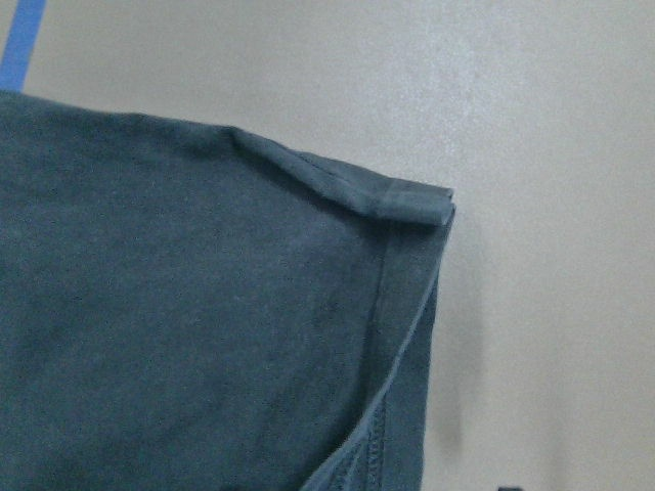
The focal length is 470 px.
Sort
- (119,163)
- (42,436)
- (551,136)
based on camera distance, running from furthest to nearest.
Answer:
(551,136)
(119,163)
(42,436)

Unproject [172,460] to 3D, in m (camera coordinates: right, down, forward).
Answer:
(-0.049, 0.068, 0.147)

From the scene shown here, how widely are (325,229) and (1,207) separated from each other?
0.358 feet

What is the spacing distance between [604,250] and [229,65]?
163mm

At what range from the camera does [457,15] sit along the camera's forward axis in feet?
0.640

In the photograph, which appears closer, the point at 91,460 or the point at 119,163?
the point at 91,460

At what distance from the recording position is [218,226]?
6.45 inches

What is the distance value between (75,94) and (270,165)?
0.254ft

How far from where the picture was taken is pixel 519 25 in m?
0.197

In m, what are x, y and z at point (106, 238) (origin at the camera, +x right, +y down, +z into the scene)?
(-0.074, -0.002, 0.158)

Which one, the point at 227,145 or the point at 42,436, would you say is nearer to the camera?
the point at 42,436

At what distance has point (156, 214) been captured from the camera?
16.3cm

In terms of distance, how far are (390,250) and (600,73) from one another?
0.121 metres

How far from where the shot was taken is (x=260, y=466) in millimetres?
150

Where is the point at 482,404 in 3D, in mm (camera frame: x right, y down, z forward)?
(56, 59, 172)

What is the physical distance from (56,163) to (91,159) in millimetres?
11

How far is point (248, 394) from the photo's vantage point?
151 millimetres

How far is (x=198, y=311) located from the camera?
15.3 cm

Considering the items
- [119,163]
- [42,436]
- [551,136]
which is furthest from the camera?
[551,136]

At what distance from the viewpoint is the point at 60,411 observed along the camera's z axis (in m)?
0.145

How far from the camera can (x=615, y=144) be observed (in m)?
0.194

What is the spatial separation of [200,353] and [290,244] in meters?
0.046

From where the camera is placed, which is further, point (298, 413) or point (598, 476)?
point (598, 476)
